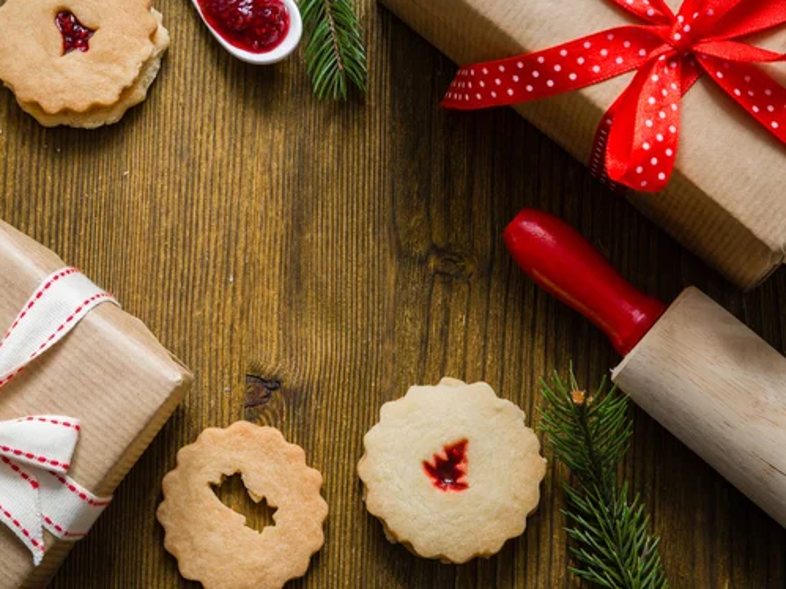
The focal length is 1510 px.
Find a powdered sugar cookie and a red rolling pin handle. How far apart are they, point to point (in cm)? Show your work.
Powdered sugar cookie: pixel (451, 471), depth ≈ 58.9 cm
Red rolling pin handle: pixel (580, 277), depth ≈ 58.1 cm
Gap in the image plane ≈ 9.0 cm
Depth gap = 58.9 − 58.1 = 0.8 cm
Distance = √(gap in the image plane² + depth gap²) = √(9.0² + 0.8²) = 9.0 cm
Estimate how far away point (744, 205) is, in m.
0.53
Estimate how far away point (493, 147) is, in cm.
62.0
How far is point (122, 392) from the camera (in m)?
0.55
